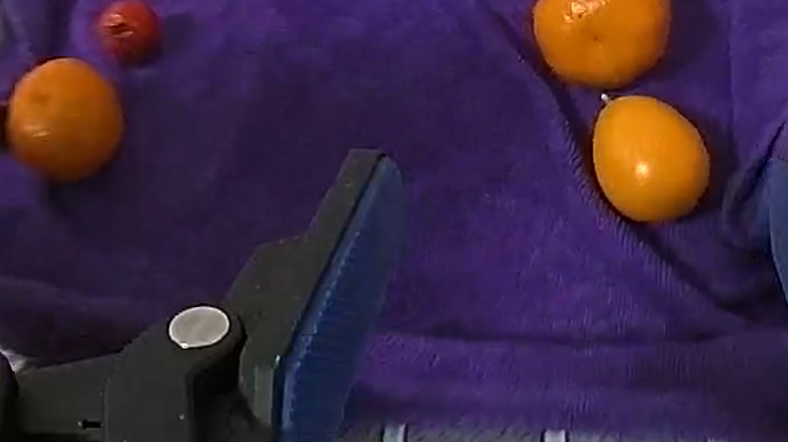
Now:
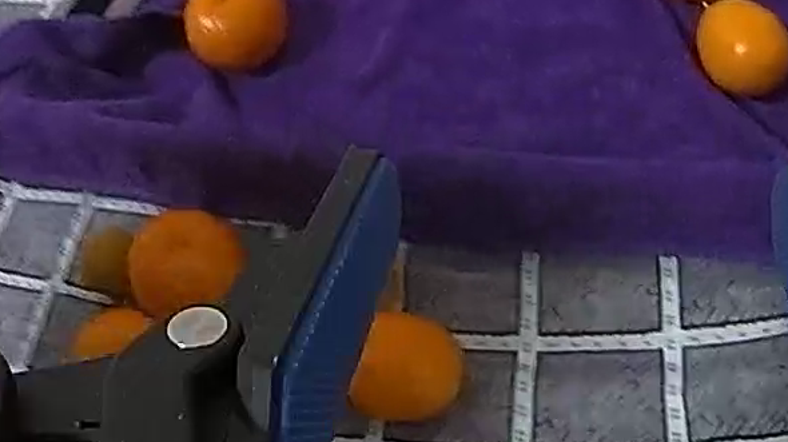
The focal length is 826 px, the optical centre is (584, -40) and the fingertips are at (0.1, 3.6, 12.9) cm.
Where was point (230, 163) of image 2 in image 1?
[63, 298]
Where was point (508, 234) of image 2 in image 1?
[368, 404]
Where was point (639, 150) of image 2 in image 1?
[520, 297]
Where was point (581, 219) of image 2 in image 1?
[446, 402]
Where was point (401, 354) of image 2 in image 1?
out of view
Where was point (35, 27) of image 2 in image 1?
out of view
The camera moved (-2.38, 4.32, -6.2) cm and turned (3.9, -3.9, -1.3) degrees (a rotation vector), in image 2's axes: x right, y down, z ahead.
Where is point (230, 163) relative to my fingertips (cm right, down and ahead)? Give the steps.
Match in image 1: (63, 298)
Lens distortion: too large to triangulate
Depth by eye ~ 24.0 cm
Right of the camera ~ -11.3 cm
Down from the camera ~ 6.5 cm
From the fingertips = (right, down, depth) - fingertips = (-11.3, 6.5, 24.0) - (0.1, 3.6, 12.9) = (-11.4, 2.9, 11.1) cm
If I closed now, would that point be between the fingertips? no
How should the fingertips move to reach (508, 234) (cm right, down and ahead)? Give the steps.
Match in image 1: (368, 404)
Lens distortion: too large to triangulate
Depth by eye ~ 24.0 cm
Right of the camera ~ -2.3 cm
Down from the camera ~ 8.3 cm
From the fingertips = (right, down, depth) - fingertips = (-2.3, 8.3, 24.0) - (0.1, 3.6, 12.9) = (-2.4, 4.7, 11.1) cm
If I closed now, would that point be between the fingertips? no
